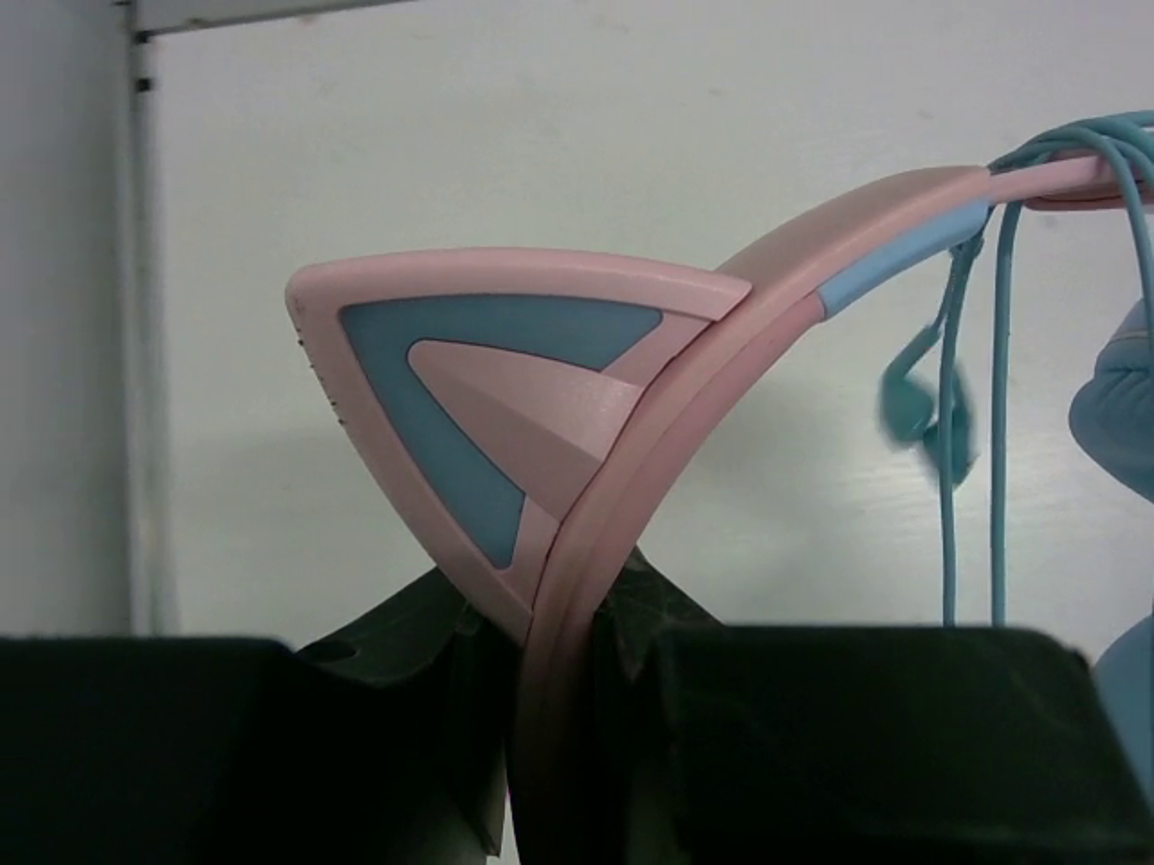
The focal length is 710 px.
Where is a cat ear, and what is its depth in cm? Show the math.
Position in the image: (482, 373)
Edge pixels: (326, 263), (610, 447)
Size in pixels = sqrt((610 - 326)**2 + (447 - 263)**2) = 338 px
Actual size ~ 4.0 cm
Depth = focal length * actual size / size in pixels = 710 * 4.0 / 338 = 8.4 cm
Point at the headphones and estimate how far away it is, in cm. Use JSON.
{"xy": [527, 395], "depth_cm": 8.3}
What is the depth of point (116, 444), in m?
0.456
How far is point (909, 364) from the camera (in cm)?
34.7
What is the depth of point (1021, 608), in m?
0.338
